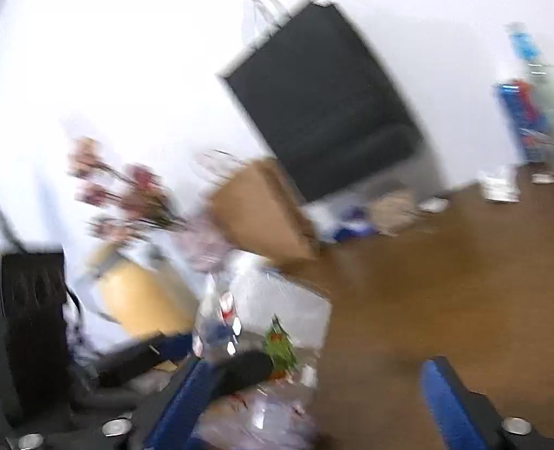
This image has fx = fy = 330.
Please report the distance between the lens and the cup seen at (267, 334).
Seen from the camera, the cup seen at (267, 334) lies at a depth of 15.8 cm.
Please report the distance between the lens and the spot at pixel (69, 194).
Seen from the camera, the spot at pixel (69, 194) lies at a depth of 121.2 cm.
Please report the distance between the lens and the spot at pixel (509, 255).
Seen from the camera, the spot at pixel (509, 255) lies at a depth of 33.9 cm.
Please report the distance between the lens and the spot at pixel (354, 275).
Seen from the camera, the spot at pixel (354, 275) lies at a depth of 55.7 cm.
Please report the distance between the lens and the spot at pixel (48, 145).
Seen from the camera, the spot at pixel (48, 145) lies at a depth of 113.5 cm.
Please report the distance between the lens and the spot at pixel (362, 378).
Seen from the camera, the spot at pixel (362, 378) lies at a depth of 32.6 cm.
